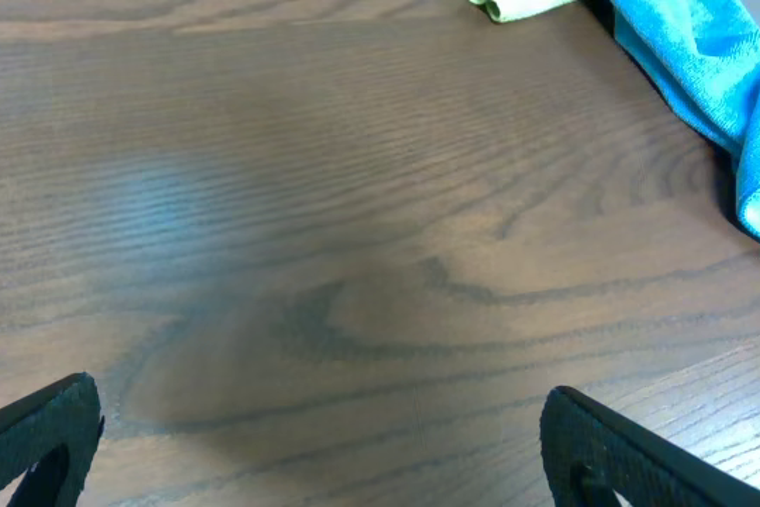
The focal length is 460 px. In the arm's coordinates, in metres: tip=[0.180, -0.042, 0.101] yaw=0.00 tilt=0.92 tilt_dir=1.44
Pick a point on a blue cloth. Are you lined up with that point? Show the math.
Blue cloth: at (695, 41)
Spot straight below the gripper: (276, 453)
Gap right in the image ≈ 0.289 m
Gap up in the image ≈ 0.276 m
Image right, in the arm's axes = (cos(yaw), sin(yaw)) = (cos(0.00), sin(0.00)) = (1.000, 0.000)
Image up, in the arm's axes = (-sin(yaw), cos(yaw)) = (0.000, 1.000)
Move = gap right · image right + gap up · image up = 0.289 · (1.000, 0.000) + 0.276 · (0.000, 1.000) = (0.289, 0.276) m
Target = tip + move = (0.180, -0.042) + (0.289, 0.276) = (0.469, 0.234) m
Distance to move = √(0.289² + 0.276²) = 0.400 m
Lined up (within 0.02 m)? 0.400 ≥ 0.02, so no
